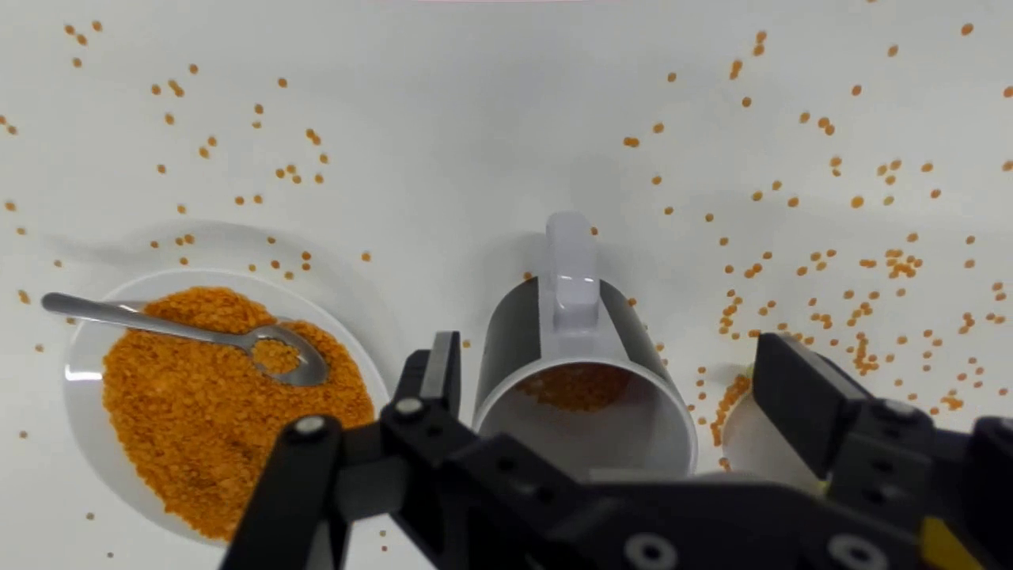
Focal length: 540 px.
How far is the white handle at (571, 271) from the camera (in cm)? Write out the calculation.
Actual size ≈ 1.7 cm
Edge pixels: (549, 273), (596, 269)
Size in pixels = √((596 - 549)² + (273 - 269)²) = 47 px
Distance from the camera = focal length · actual size / size in pixels = 540 · 1.7 / 47 = 19.5 cm
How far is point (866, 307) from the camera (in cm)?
28.6
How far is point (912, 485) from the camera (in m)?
0.09
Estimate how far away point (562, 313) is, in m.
0.20
